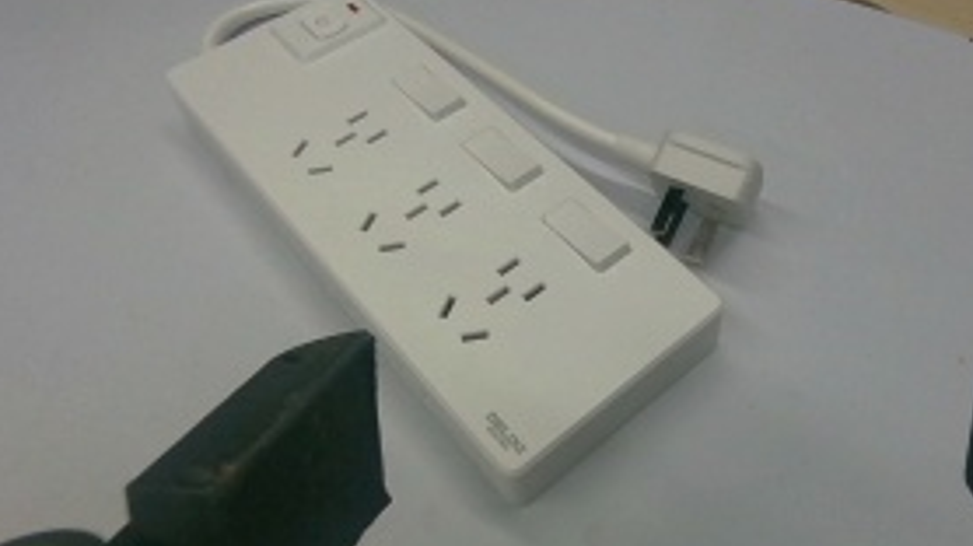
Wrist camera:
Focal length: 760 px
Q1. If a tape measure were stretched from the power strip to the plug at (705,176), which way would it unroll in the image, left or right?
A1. Right

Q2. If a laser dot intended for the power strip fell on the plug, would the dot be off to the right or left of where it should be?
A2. Right

